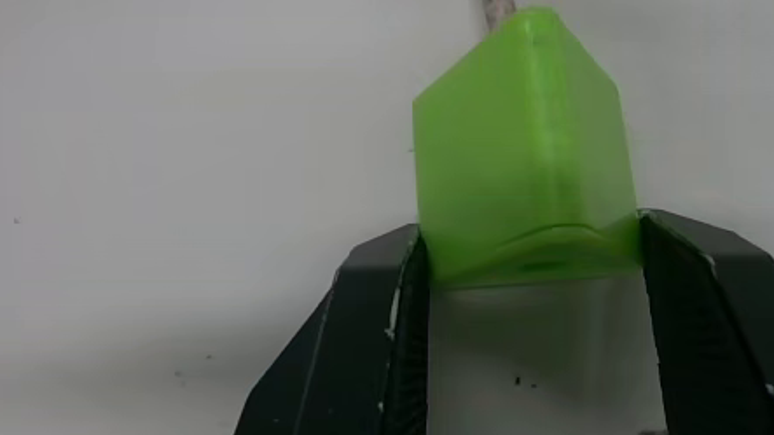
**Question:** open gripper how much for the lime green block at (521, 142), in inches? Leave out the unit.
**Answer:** 1.2

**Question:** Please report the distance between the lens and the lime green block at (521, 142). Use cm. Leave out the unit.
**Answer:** 8.3

